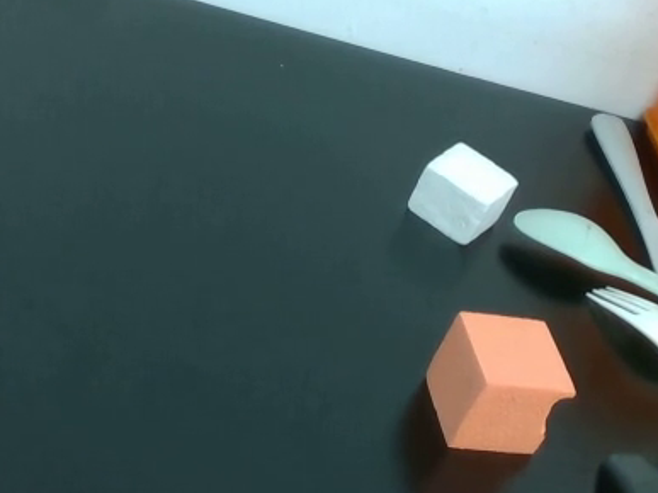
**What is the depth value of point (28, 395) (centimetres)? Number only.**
33.9

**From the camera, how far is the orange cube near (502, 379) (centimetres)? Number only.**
36.3

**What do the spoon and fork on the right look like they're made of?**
Probably plastic

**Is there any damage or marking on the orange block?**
Yes, it has a chunk missing from one of its corners.

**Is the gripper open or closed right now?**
I can't tell, because too little of the gripper is visible in the photo.

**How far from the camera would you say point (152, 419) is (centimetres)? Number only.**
34.8

